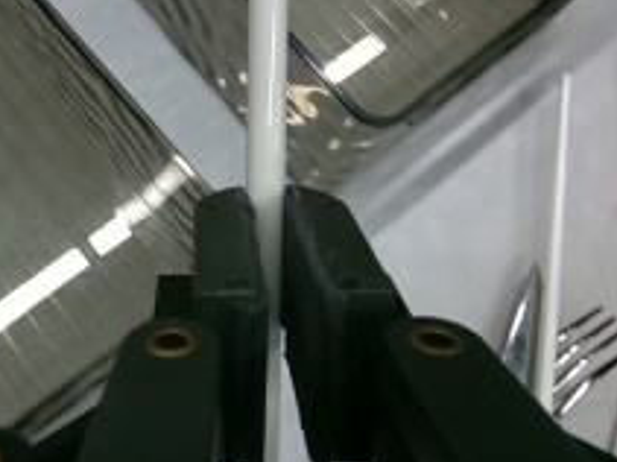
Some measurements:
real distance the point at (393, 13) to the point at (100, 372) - 0.194 m
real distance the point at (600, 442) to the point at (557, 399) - 0.021 m
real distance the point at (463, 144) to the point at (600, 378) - 0.103 m
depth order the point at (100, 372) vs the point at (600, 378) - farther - the point at (600, 378)
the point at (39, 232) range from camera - 0.227 m
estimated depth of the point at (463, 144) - 0.275 m
